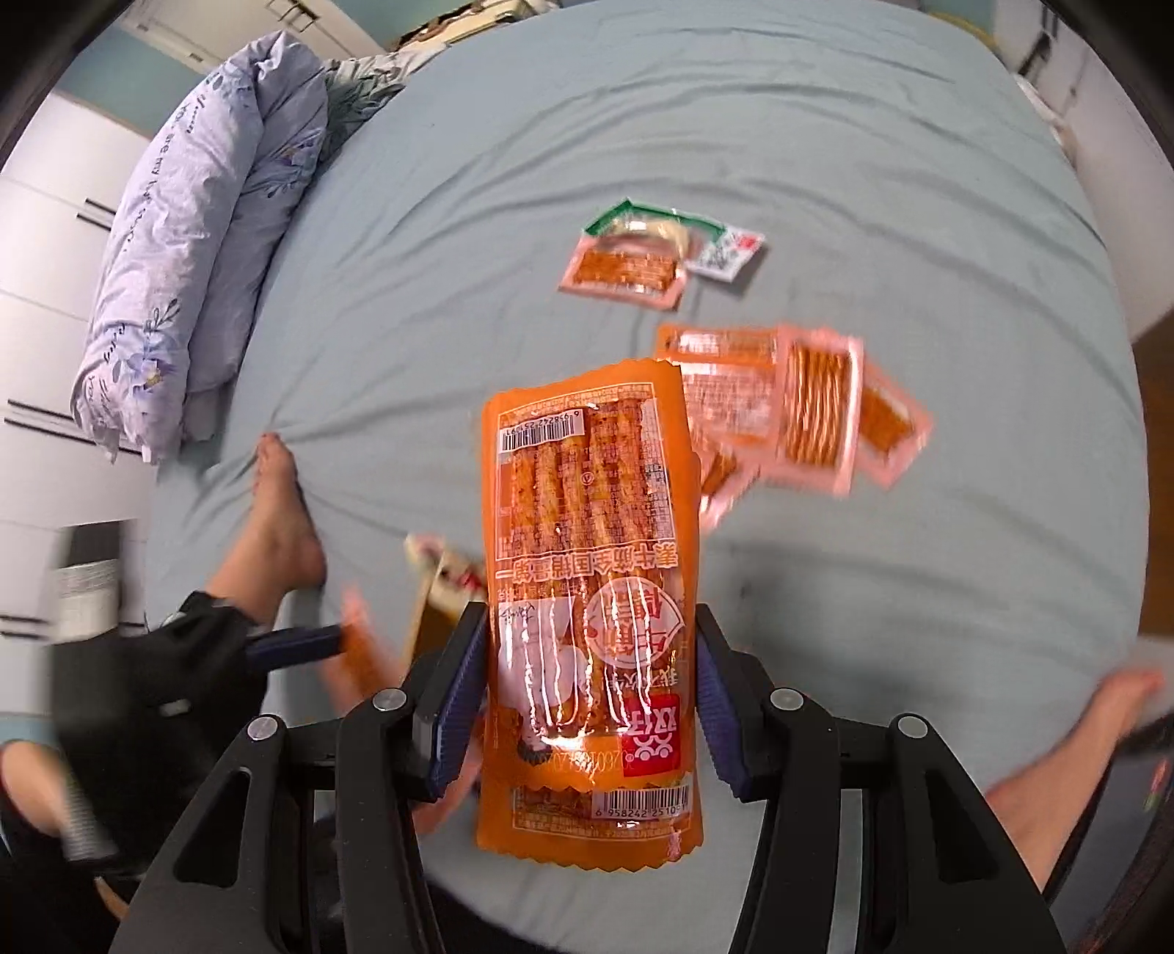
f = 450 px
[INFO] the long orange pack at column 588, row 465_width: 50 mm
